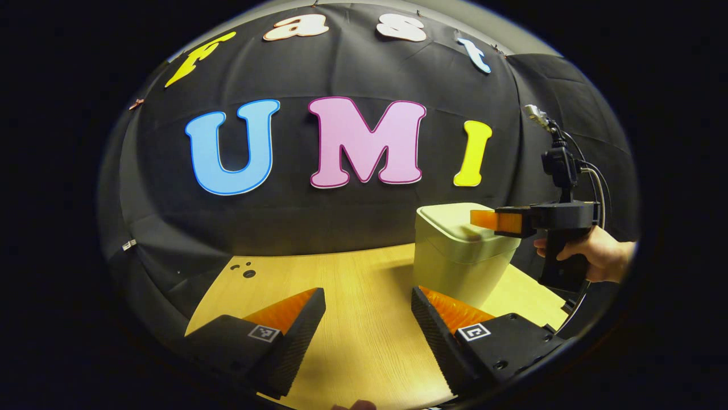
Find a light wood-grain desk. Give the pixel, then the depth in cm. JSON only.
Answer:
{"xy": [352, 341], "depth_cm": 31.1}

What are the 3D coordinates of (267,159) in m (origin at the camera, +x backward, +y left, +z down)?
(-0.428, 0.265, -0.158)

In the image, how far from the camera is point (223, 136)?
0.362 meters

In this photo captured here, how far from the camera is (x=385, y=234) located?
642 millimetres

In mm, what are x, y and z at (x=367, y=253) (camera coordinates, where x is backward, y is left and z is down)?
(-673, -14, 185)

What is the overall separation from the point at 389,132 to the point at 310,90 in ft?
0.862

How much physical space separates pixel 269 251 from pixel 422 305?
0.620 meters

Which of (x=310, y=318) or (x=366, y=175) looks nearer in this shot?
(x=310, y=318)

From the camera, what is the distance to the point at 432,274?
34.9cm

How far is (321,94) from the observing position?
1.266 feet

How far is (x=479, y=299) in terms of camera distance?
1.095ft

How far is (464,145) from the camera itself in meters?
0.534

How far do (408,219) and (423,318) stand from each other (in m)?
0.537

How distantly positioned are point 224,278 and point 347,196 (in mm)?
572

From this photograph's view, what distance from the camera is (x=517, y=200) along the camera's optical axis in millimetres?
652

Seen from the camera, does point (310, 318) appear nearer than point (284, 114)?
Yes

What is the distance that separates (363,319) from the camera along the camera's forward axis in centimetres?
38.1

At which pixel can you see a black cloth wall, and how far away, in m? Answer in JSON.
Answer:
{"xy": [352, 228], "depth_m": 0.606}

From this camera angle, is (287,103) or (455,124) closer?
(287,103)
